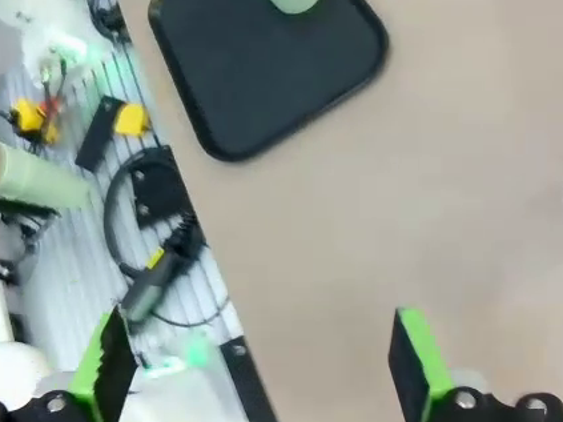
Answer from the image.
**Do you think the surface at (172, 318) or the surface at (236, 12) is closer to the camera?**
The surface at (236, 12).

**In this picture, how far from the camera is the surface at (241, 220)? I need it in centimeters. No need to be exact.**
Approx. 56 cm.

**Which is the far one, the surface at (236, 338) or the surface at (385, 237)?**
The surface at (236, 338).

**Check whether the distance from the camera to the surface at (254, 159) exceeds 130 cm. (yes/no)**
No.

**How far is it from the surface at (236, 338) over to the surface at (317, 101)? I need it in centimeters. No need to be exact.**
Approx. 36 cm.

